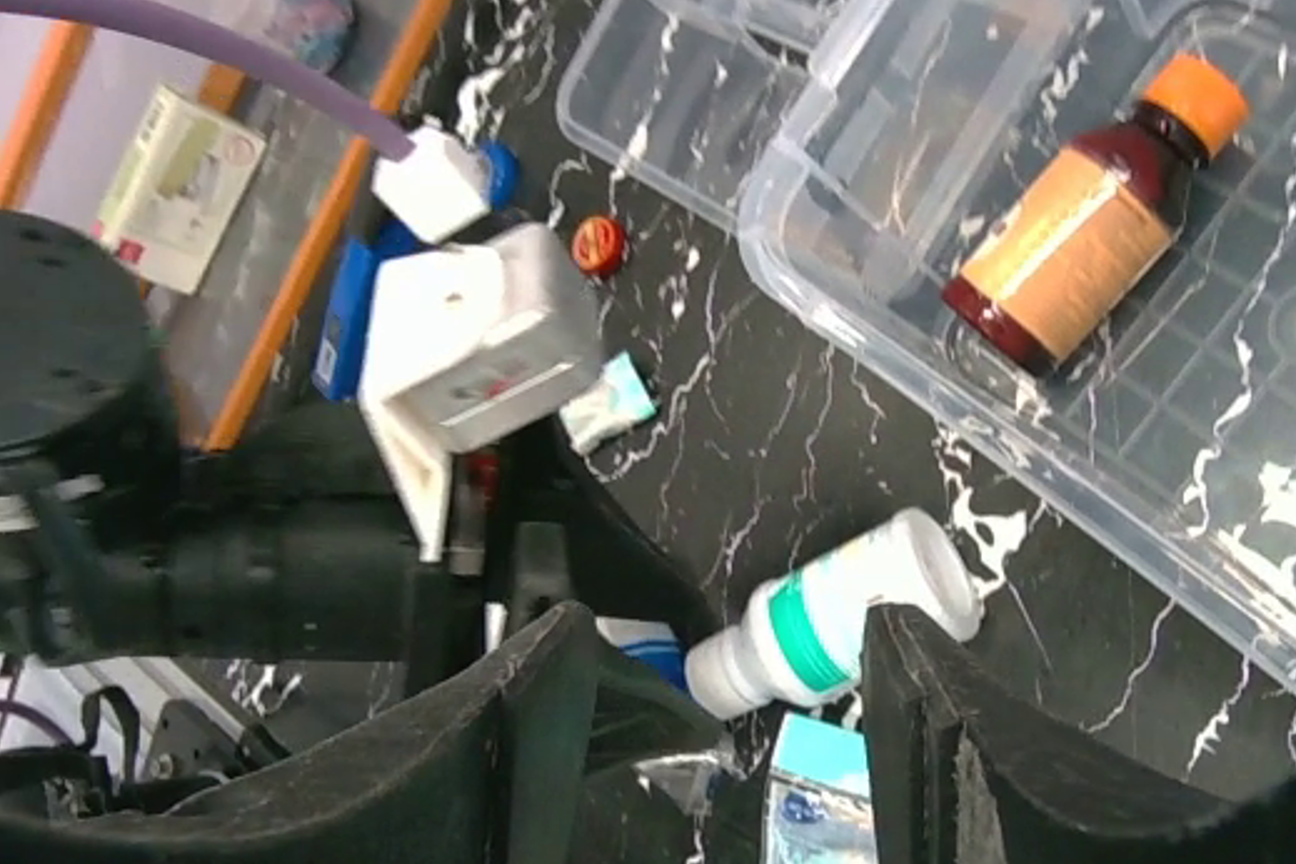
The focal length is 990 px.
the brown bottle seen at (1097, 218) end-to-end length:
0.099 m
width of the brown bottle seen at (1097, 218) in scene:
0.041 m
